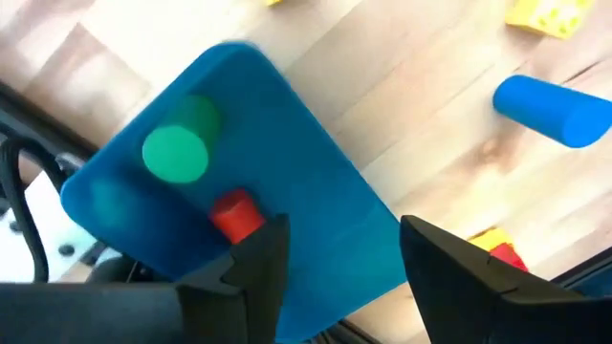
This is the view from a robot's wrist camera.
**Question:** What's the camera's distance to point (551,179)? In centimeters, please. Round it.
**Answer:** 27 cm

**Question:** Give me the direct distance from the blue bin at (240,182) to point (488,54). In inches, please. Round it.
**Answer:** 8 in

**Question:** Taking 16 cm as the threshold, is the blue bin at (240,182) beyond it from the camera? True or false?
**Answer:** true

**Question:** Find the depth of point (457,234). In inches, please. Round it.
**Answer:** 12 in

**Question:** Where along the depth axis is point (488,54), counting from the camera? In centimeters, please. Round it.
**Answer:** 21 cm

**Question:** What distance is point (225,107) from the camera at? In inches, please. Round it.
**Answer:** 8 in

